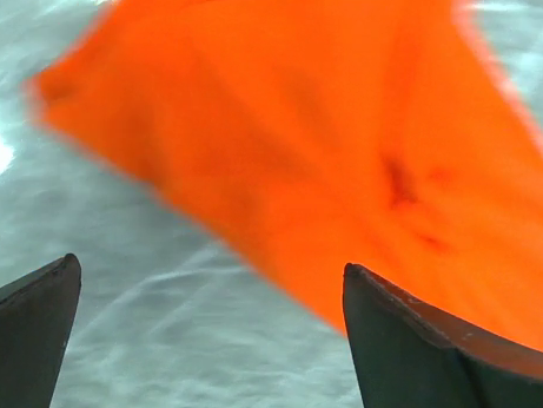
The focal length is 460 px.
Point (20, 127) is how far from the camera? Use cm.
20.7
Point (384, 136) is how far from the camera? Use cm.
26.9
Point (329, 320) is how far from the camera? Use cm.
31.3
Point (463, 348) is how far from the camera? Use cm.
8.4
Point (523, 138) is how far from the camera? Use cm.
31.9
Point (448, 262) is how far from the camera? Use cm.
32.4
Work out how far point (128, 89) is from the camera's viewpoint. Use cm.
20.5
